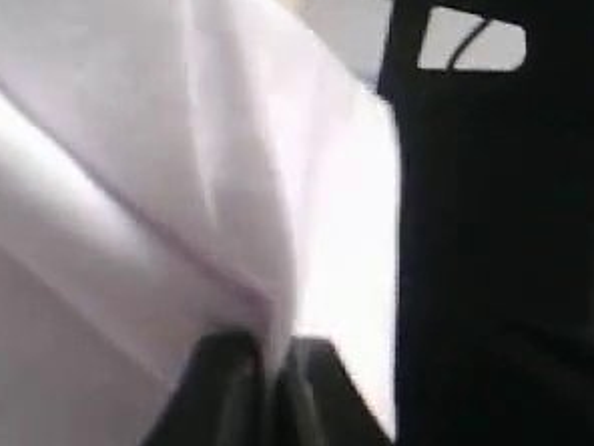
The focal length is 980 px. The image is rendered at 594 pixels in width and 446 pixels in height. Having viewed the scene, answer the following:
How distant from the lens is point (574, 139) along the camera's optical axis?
394 millimetres

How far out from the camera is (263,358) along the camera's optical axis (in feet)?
0.359

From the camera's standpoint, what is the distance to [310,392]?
10.1 cm

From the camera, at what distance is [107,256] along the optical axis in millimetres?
133

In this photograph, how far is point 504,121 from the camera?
0.415 metres

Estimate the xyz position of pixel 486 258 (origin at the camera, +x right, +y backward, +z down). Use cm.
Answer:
(7.9, -41.6, 1.4)

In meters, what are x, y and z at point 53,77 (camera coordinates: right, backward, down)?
(-0.033, -0.133, -0.020)

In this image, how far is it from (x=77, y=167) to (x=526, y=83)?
11.82 inches

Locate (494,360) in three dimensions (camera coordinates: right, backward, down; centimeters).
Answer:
(6.5, -33.3, 4.5)

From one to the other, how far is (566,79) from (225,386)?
31.1 centimetres

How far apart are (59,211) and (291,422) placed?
0.166ft

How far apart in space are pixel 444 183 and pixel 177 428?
13.74 inches

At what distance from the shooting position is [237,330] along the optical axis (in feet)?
0.430

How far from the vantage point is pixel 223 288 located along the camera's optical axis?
0.437 feet

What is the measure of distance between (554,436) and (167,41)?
200 millimetres

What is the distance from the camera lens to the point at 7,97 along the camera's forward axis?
0.433 ft

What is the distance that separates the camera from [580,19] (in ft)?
1.166
